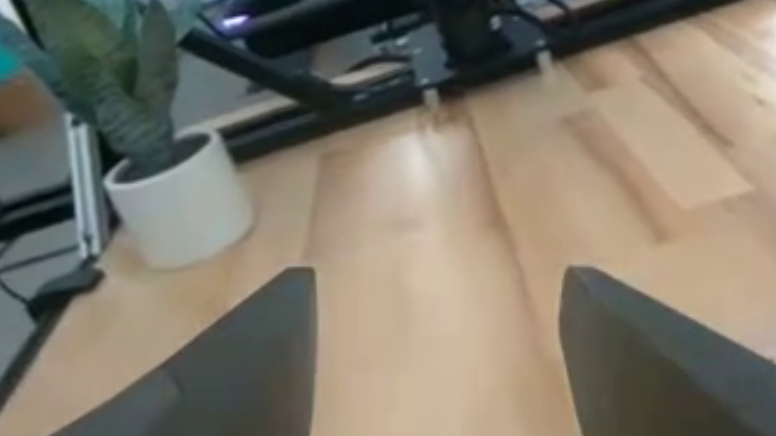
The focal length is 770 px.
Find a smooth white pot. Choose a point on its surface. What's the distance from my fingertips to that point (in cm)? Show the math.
Where the fingertips would meet: pixel (451, 288), depth ≈ 10.9 cm
Smooth white pot: pixel (184, 210), depth ≈ 55.8 cm
Forward = object depth - fingertip depth = 55.8 - 10.9 = 44.9 cm
Right of the fingertips ≈ -15.0 cm
Down from the fingertips ≈ 2.0 cm
Straight-line distance = sqrt(forward^2 + right^2 + down^2) = sqrt(44.9^2 + (-15.0)^2 + 2.0^2) = 47.4 cm
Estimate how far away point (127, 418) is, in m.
0.063
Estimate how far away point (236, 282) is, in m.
0.528
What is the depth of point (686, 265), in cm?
38.0
